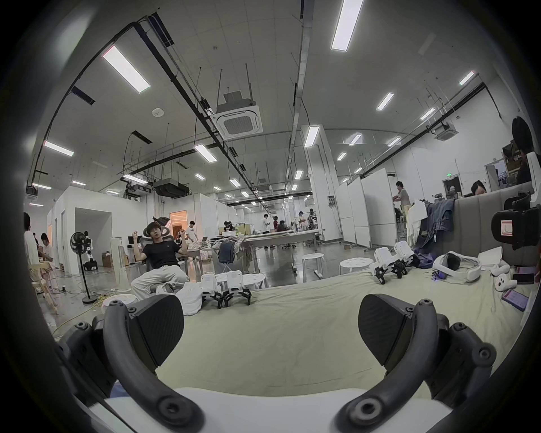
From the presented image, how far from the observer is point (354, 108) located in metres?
4.870

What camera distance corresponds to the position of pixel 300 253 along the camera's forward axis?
5103 mm

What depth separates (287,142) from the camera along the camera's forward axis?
6787mm

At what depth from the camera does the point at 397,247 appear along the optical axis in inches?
30.52

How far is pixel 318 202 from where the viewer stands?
19.935 feet

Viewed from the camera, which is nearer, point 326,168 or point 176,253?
point 176,253

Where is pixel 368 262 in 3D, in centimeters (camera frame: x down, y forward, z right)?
(39.1, 117.8, 84.3)

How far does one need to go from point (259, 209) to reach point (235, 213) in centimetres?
116.0

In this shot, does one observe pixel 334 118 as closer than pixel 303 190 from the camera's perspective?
Yes

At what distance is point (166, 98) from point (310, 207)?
23.303ft

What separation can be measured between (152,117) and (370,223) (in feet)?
24.851

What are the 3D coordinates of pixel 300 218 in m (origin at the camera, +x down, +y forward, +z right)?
(0.096, 6.979, 1.317)

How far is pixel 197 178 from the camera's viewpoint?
24.363 feet

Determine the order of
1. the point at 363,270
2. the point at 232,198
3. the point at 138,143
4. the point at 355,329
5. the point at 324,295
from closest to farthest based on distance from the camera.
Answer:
the point at 355,329 → the point at 324,295 → the point at 363,270 → the point at 138,143 → the point at 232,198

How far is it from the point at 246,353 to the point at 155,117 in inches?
257.79

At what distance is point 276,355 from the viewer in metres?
0.354

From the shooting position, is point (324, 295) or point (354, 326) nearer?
point (354, 326)

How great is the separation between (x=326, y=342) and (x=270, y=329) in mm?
223

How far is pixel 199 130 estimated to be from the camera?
16.832ft

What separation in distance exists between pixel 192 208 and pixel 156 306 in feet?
25.069

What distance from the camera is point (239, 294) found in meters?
0.813

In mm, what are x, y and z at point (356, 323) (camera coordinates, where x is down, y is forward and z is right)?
(375, 424, 300)

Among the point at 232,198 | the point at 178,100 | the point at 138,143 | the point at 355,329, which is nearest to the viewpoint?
the point at 355,329
